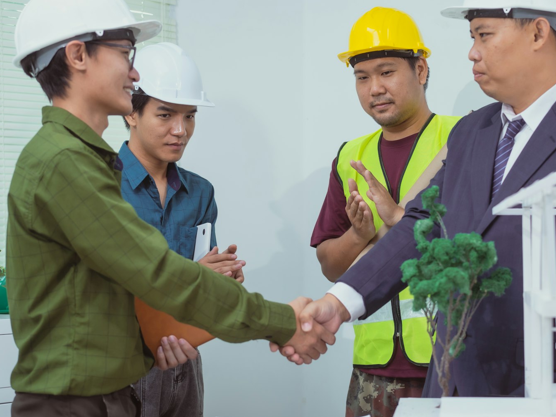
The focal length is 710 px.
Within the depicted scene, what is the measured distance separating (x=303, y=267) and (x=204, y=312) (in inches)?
109

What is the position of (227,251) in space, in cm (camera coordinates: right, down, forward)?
(-18, 16, 260)

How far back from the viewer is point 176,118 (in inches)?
105

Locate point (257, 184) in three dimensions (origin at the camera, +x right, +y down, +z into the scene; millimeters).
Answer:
(-119, -140, 4185)

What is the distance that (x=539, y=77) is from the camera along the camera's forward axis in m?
1.77

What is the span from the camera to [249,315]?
1.62 meters

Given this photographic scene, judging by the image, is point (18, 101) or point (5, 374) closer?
point (5, 374)

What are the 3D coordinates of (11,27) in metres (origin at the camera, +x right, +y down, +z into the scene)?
(-1.29, -0.88, 3.60)

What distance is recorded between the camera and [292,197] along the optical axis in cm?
428

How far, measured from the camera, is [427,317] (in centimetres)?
138

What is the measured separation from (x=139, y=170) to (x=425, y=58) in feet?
4.40

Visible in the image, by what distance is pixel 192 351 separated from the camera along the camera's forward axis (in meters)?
2.02

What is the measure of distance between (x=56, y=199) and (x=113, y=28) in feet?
1.58

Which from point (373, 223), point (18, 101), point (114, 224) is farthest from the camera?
point (18, 101)

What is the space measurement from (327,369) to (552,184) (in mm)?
2995

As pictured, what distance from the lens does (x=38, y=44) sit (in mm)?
1734

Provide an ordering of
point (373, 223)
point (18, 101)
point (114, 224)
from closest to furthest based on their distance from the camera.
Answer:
1. point (114, 224)
2. point (373, 223)
3. point (18, 101)

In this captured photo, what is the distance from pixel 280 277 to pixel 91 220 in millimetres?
2777

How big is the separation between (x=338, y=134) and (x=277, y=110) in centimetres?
44

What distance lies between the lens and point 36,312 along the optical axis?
156 centimetres

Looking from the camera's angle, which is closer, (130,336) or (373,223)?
(130,336)

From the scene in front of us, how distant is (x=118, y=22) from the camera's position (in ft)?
5.86
